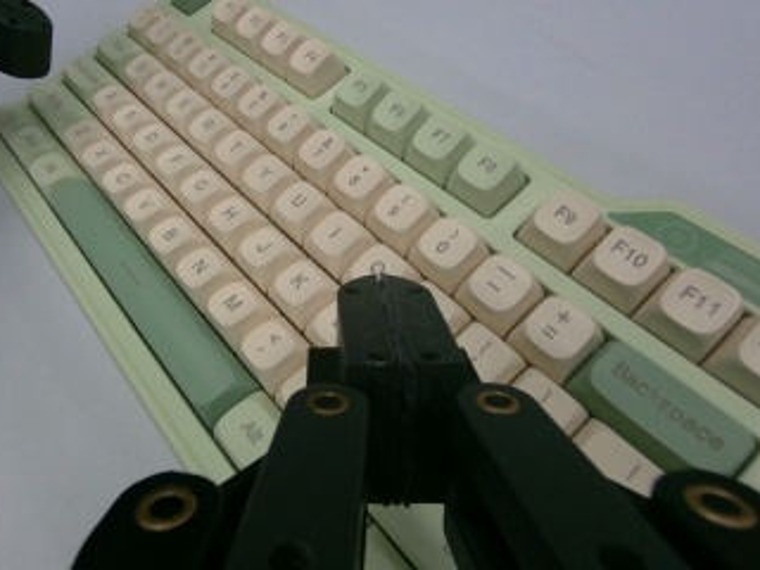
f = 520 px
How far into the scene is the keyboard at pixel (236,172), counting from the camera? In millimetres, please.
Roughly 184 mm

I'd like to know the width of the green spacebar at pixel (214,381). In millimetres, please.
Roughly 17 mm

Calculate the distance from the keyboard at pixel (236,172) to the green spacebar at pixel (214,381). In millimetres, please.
Roughly 78 mm

